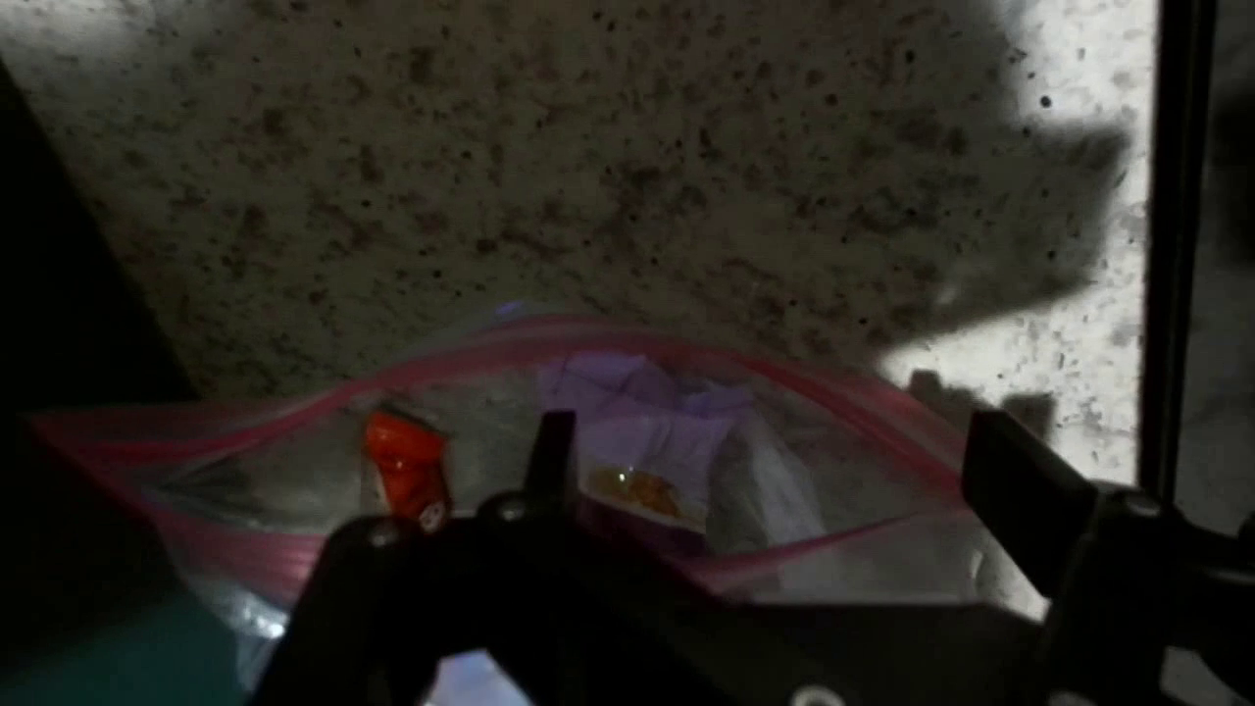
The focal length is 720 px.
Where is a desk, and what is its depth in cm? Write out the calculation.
Location: (607, 177)
Endpoints: (109, 240), (1145, 240)
Size in pixels = 1145 - 109 = 1036 px
Actual size ~ 28.2 cm
Distance = focal length * actual size / size in pixels = 720 * 28.2 / 1036 = 19.6 cm
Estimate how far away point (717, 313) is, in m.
0.199
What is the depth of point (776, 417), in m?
0.209
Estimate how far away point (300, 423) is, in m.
0.232
